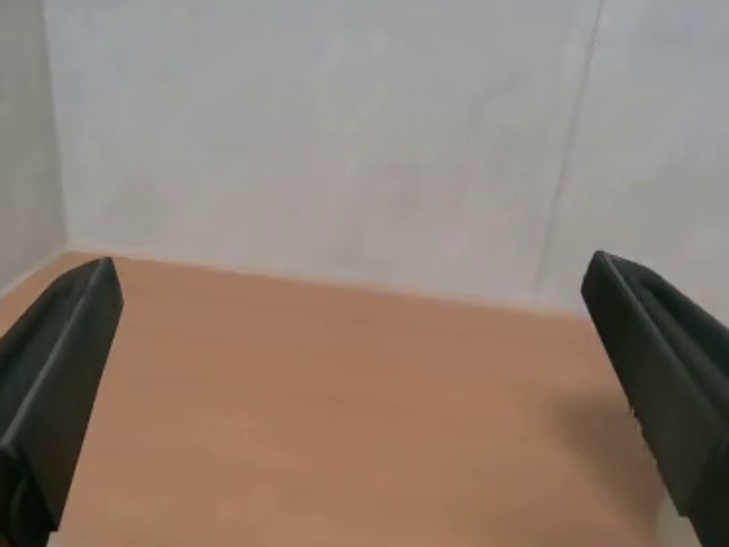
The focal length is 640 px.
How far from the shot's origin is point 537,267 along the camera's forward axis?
1.040m

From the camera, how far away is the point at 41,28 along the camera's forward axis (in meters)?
0.924

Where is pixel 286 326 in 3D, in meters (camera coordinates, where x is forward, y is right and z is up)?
(0.870, -0.110, -0.073)

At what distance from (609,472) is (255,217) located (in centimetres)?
64.3

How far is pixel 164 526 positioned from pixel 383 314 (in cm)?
48.9

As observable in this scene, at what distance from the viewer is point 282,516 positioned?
21.49 inches

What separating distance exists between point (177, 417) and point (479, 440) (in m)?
0.325

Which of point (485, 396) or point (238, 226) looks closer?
point (485, 396)

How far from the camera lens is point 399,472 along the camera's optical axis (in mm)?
619

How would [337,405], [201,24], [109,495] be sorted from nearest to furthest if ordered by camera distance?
[109,495]
[337,405]
[201,24]

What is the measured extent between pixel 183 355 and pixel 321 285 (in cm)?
29.9

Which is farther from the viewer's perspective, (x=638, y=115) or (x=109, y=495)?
(x=638, y=115)

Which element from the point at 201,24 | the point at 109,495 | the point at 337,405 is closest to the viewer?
the point at 109,495

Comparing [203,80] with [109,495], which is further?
[203,80]

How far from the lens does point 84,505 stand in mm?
527

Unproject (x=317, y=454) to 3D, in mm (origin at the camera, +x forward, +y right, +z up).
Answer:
(628, -49, -183)

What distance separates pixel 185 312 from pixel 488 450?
455 mm

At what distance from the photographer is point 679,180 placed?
96.5 cm

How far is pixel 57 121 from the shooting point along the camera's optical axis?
3.236 feet

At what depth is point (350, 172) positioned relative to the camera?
99.0 cm

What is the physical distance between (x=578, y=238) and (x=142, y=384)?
687mm

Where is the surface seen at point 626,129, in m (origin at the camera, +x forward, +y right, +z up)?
(0.939, 0.370, 0.204)

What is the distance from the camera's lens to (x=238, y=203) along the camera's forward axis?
40.33 inches
